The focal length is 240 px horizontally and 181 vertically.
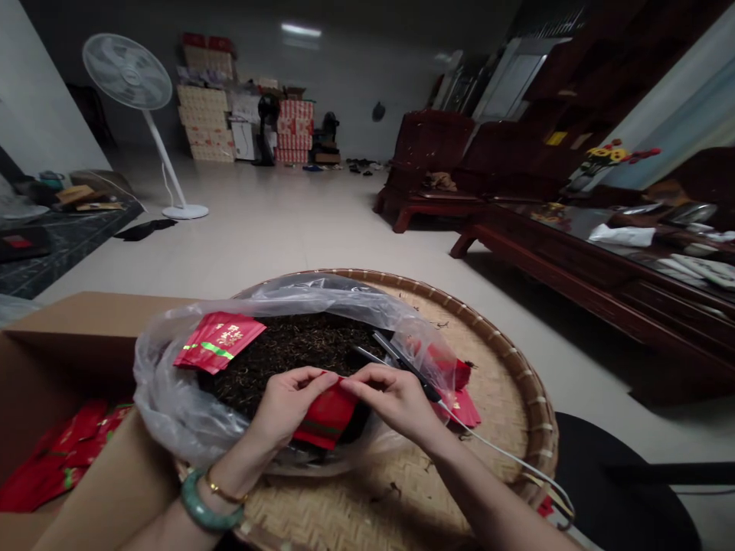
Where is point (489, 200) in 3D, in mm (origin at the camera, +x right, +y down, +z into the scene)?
(1058, -884, 2323)

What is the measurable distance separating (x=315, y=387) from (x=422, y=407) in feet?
0.38

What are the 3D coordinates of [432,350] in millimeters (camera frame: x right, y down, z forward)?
(114, 181, 462)

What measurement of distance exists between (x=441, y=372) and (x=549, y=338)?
136.0 centimetres

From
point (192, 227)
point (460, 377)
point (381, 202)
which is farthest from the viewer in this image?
point (381, 202)

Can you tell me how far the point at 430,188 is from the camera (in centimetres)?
217.7

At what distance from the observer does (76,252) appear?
3.547 ft

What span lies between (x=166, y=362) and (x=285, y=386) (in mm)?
208

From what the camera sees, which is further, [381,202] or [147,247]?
[381,202]

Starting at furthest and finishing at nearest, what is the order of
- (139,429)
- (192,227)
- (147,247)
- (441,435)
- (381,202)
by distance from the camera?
(381,202), (192,227), (147,247), (139,429), (441,435)

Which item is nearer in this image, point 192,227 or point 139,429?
point 139,429

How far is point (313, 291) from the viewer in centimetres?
42.6

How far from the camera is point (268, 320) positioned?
0.42m

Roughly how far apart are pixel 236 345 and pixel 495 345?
22.10 inches

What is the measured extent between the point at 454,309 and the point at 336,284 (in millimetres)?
354

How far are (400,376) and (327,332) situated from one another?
0.20m

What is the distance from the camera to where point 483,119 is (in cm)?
350.3

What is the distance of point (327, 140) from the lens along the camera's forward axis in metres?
4.50

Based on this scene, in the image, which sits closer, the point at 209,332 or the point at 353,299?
the point at 209,332

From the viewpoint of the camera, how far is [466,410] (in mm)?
456

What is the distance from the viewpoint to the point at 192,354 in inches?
12.82

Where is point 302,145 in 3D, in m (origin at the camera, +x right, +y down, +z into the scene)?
(-1.092, -2.890, 3.860)

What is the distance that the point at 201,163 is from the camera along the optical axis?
3.22 meters
